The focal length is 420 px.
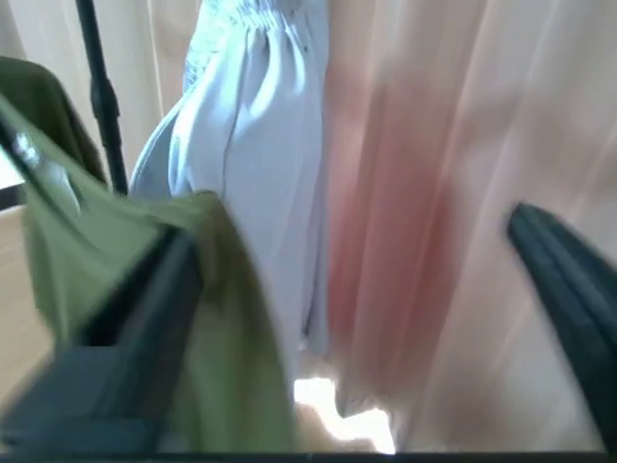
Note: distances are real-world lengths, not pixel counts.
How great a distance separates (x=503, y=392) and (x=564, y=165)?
39.6cm

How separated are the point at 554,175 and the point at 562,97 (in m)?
0.089

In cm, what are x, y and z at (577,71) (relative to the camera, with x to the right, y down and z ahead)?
(27.3, -16.2, 40.4)

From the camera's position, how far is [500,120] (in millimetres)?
470

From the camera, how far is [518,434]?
67.8 centimetres

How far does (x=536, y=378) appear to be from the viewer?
60.7 cm

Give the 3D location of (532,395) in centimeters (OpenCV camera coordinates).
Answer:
(34.8, 25.5, 62.4)

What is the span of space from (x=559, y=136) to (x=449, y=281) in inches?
10.34

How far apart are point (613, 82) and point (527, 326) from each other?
13.31 inches

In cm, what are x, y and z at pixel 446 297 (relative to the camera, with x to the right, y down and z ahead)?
(21.6, 10.4, 64.1)

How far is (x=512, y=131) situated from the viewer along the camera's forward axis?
18.43 inches

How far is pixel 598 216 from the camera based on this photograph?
458 millimetres

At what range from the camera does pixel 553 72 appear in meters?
0.416

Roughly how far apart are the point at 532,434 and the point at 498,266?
1.045 feet

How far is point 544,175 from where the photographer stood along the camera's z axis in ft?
1.544

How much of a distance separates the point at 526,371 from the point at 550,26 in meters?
0.477

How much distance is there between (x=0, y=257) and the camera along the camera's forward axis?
4.473 feet

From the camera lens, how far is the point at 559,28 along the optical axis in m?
0.396
